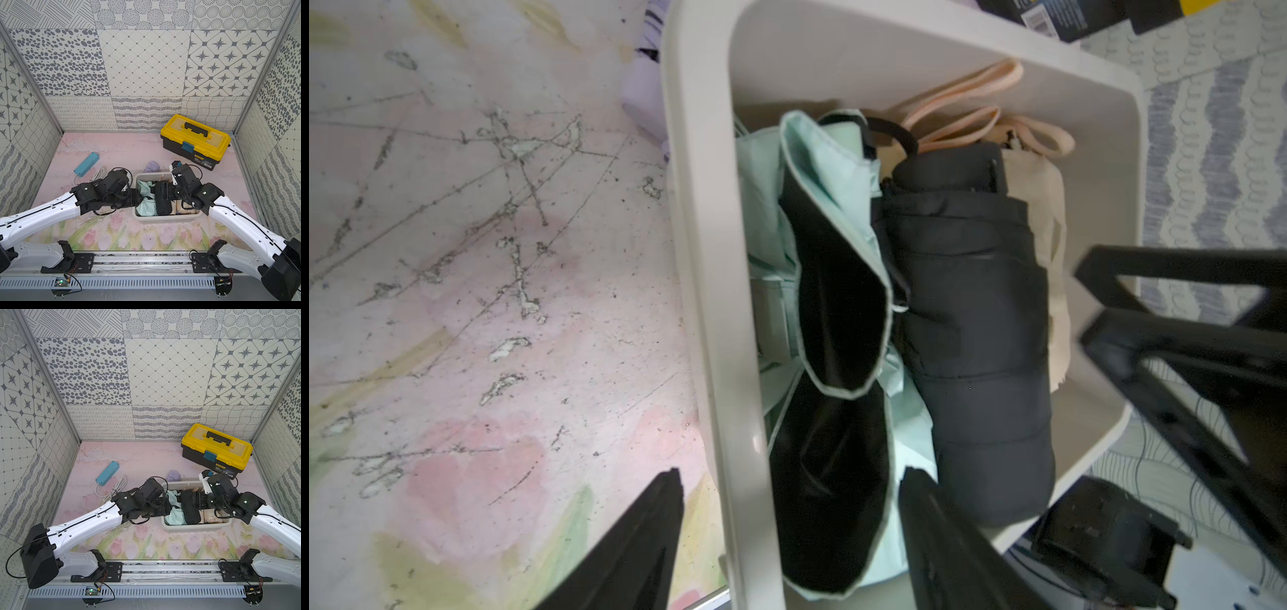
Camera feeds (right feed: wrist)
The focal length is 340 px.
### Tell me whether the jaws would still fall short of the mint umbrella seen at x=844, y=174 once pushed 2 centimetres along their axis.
yes

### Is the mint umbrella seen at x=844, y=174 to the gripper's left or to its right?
right

